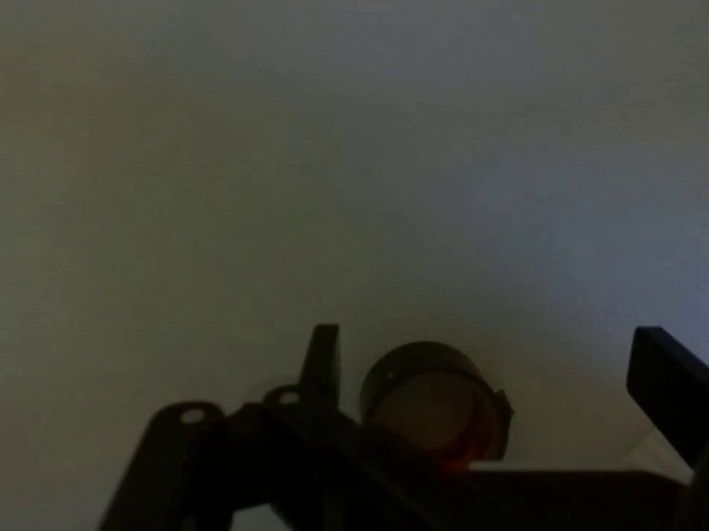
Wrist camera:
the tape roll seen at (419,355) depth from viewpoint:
18.7 cm.
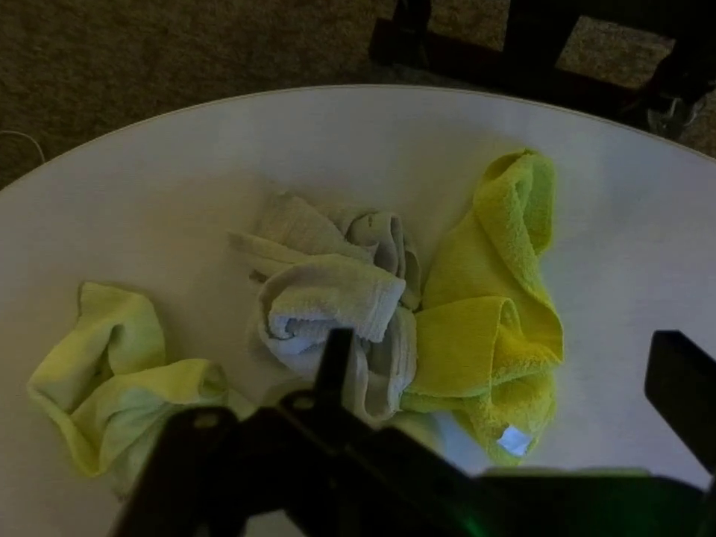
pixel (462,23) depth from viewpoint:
109.1 cm.
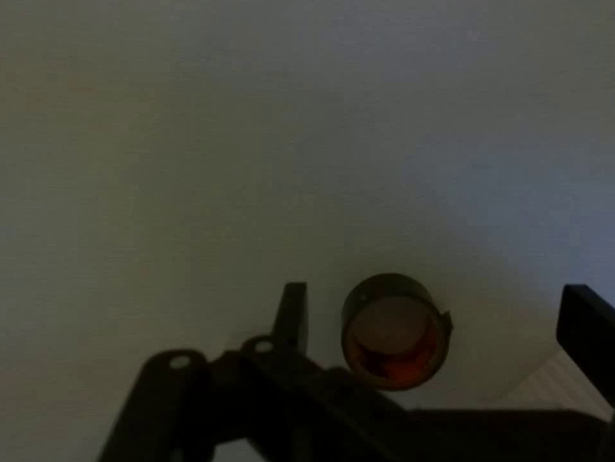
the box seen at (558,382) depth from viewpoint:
22.4 cm.
